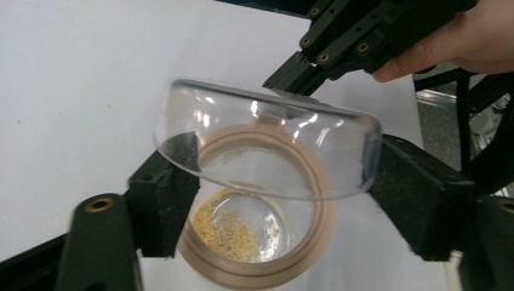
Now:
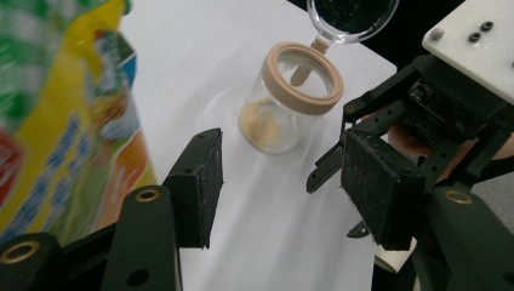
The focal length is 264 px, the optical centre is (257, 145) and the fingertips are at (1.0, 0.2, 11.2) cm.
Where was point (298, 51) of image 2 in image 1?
[237, 141]
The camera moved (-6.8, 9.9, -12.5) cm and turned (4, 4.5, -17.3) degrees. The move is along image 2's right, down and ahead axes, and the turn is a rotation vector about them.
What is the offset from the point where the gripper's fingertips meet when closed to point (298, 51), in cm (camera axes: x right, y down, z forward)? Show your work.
Match in image 1: (237, 141)
Lens distortion: small
With the camera's turn undone = (237, 141) rotated by (-4, -4.5, 17.3) degrees = (216, 150)
Disparity in y = 150 - 51 = 99 px
Pixels from centre = 150 - 145 = 5 px
Depth = (focal length * move down - pixels from centre * move ahead) / disparity = (264 * 9.9 - 5 * (-12.5)) / 99 = (2613.6 - (-62.5)) / 99 = 2676.1 / 99 = 27.0 cm
Right of the camera = (x - centre x) * depth / focal length = (298 - 257) * 27.0 / 264 = 4.2 cm
Down from the camera = (y - centre y) * depth / focal length = (51 - 145) * 27.0 / 264 = -9.6 cm
From the fingertips = (right, down, depth) - fingertips = (4.2, -9.6, 27.0) - (1.0, 0.2, 11.2) = (3.2, -9.8, 15.8) cm
If I closed now, would that point be between the fingertips? no
